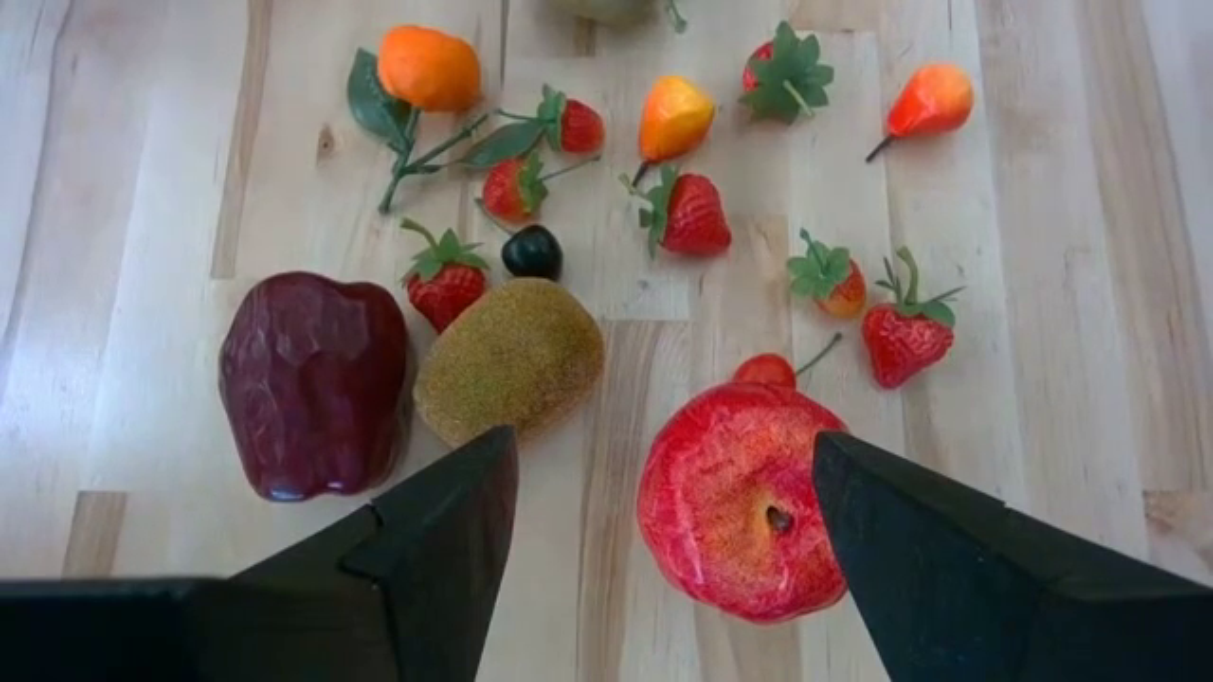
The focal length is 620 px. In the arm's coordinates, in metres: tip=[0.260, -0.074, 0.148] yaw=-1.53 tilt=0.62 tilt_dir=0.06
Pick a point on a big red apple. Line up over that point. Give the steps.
Big red apple: pixel (738, 502)
Where the gripper would land: (649, 483)
Offset right in the image ~ 0.026 m
Offset up in the image ~ -0.007 m
Image right, in the arm's axes = (cos(yaw), sin(yaw)) = (cos(-1.53), sin(-1.53)) = (0.041, -0.999)
Image up, in the arm's axes = (-sin(yaw), cos(yaw)) = (0.999, 0.041)
Move = offset right * image right + offset up * image up = 0.026 * (0.041, -0.999) + (-0.007) * (0.999, 0.041) = (-0.006, -0.026) m
Target = tip + move = (0.260, -0.074) + (-0.006, -0.026) = (0.254, -0.100) m
Length of the move = sqrt((-0.006)**2 + (-0.026)**2) = 0.027 m
Lined up before moving (within 0.02 m)? 0.027 >= 0.02, so no
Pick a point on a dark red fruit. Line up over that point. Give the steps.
Dark red fruit: pixel (311, 379)
Where the gripper would land: (649, 483)
Offset right in the image ~ -0.115 m
Offset up in the image ~ 0.035 m
Image right, in the arm's axes = (cos(yaw), sin(yaw)) = (cos(-1.53), sin(-1.53)) = (0.041, -0.999)
Image up, in the arm's axes = (-sin(yaw), cos(yaw)) = (0.999, 0.041)
Move = offset right * image right + offset up * image up = -0.115 * (0.041, -0.999) + 0.035 * (0.999, 0.041) = (0.030, 0.116) m
Target = tip + move = (0.260, -0.074) + (0.030, 0.116) = (0.290, 0.042) m
Length of the move = sqrt(0.030**2 + 0.116**2) = 0.120 m
Lined up before moving (within 0.02 m)? 0.120 >= 0.02, so no
